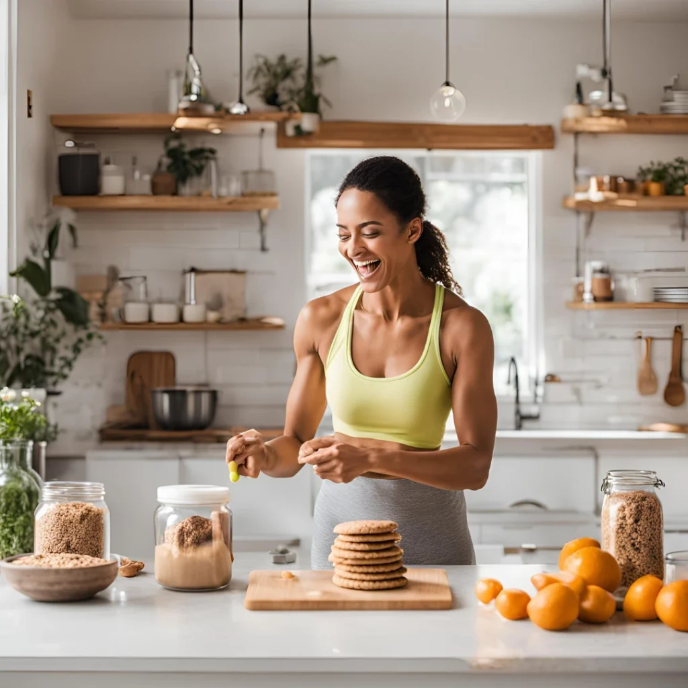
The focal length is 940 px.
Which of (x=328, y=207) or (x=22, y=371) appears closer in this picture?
(x=22, y=371)

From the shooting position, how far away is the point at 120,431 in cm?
446

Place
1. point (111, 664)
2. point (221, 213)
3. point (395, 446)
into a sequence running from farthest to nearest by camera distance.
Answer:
point (221, 213)
point (395, 446)
point (111, 664)

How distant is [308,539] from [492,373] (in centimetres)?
243

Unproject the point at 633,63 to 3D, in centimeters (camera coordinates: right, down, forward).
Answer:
(151, -146, 489)

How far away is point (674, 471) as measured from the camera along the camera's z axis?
14.0ft

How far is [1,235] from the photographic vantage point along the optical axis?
159 inches

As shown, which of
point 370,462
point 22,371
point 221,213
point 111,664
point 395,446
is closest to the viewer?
point 111,664

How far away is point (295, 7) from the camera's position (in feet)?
15.4

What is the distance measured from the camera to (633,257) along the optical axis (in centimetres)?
487

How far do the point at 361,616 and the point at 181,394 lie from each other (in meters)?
3.04

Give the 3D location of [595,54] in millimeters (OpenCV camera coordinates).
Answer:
(1302, -1497, 4875)

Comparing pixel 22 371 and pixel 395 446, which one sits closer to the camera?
pixel 395 446

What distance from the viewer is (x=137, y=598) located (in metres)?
1.60

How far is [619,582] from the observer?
60.9 inches

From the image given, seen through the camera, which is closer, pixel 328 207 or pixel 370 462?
pixel 370 462

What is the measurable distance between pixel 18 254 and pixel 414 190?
8.39 feet

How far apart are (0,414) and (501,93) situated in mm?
3574

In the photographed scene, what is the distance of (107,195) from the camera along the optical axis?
4594 mm

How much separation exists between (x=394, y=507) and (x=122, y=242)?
3202 millimetres

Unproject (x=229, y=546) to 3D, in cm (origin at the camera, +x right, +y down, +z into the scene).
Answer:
(-20, 36, 168)

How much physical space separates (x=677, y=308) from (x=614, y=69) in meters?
1.29

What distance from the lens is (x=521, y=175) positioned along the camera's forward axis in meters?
4.96
